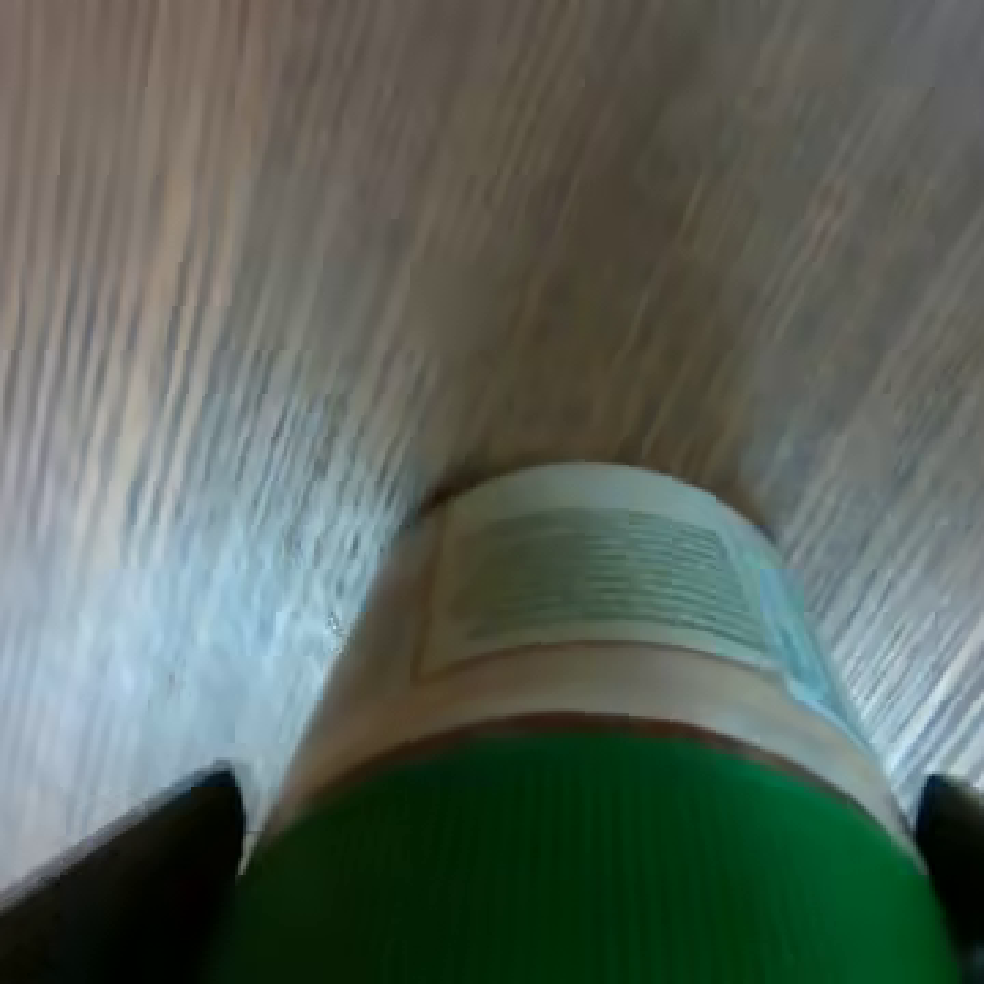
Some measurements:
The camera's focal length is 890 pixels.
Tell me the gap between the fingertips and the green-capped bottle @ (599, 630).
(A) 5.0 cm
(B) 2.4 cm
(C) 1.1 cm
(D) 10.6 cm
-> B
